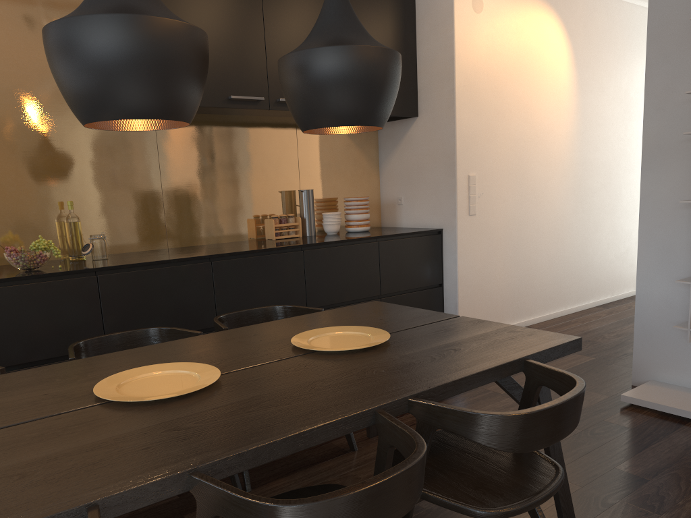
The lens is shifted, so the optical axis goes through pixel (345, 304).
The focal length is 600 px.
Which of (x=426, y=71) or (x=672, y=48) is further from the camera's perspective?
(x=426, y=71)

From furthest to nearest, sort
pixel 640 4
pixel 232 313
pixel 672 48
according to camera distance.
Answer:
pixel 640 4 > pixel 672 48 > pixel 232 313

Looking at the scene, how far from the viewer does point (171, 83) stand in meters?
1.48

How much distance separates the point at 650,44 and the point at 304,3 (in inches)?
81.2

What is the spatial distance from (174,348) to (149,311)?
1.14m

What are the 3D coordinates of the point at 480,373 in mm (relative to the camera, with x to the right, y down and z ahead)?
(392, 203, 1729)

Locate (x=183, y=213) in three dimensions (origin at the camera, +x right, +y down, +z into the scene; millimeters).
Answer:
(-1084, -604, 3987)

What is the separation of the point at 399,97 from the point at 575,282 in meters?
2.41

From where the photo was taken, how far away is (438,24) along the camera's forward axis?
4.25 meters

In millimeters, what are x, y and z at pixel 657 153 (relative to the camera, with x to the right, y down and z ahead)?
(1675, -808, 3202)

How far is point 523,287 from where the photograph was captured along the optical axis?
499 cm

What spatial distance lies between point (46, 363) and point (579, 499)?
2509 millimetres

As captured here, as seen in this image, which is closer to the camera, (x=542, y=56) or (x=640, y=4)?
(x=542, y=56)

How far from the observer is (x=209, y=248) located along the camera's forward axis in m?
3.79

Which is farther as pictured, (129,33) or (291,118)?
(291,118)

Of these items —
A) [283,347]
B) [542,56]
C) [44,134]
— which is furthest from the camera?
[542,56]

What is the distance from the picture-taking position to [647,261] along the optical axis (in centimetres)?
333

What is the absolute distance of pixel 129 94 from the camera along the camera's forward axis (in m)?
1.44

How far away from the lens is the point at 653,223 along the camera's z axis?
10.7ft

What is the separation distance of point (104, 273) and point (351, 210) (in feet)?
6.68

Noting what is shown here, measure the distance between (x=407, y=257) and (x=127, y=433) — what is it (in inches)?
124

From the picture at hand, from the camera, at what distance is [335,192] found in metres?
4.73

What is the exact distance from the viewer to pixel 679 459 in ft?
8.44
